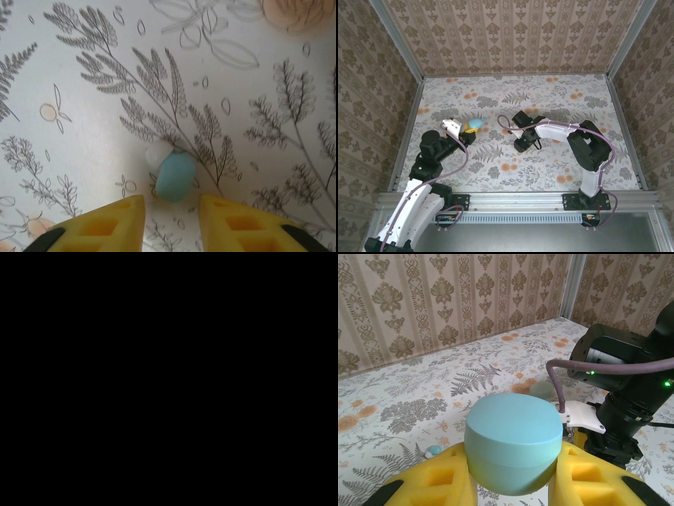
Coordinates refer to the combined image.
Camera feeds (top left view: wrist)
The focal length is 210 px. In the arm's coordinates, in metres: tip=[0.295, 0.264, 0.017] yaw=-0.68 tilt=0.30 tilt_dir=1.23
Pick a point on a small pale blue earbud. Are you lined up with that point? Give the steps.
Small pale blue earbud: pixel (175, 177)
Where the gripper would land: (171, 204)
Offset right in the image ≈ 0.003 m
Offset up in the image ≈ 0.015 m
Image right, in the arm's axes = (cos(yaw), sin(yaw)) = (cos(-0.68), sin(-0.68)) = (0.778, -0.629)
Image up, in the arm's axes = (-sin(yaw), cos(yaw)) = (0.629, 0.778)
Move = offset right * image right + offset up * image up = 0.003 * (0.778, -0.629) + 0.015 * (0.629, 0.778) = (0.012, 0.010) m
Target = tip + move = (0.295, 0.264) + (0.012, 0.010) = (0.307, 0.274) m
Distance to move = sqrt(0.012^2 + 0.010^2) = 0.016 m
Lined up (within 0.02 m)? 0.016 < 0.02, so yes
